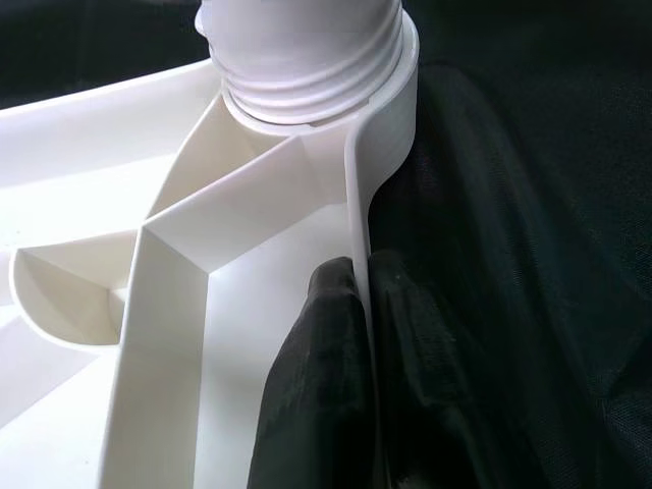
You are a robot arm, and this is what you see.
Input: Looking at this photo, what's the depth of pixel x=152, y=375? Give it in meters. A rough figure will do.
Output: 0.11 meters
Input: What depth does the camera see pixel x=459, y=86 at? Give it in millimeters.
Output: 138 millimeters
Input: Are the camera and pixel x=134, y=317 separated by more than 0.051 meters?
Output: Yep
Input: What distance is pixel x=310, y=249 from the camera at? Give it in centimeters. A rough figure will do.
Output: 13 centimeters
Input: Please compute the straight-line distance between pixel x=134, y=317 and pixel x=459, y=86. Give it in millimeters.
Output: 122 millimeters
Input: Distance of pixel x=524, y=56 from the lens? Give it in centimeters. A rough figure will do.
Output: 14 centimeters
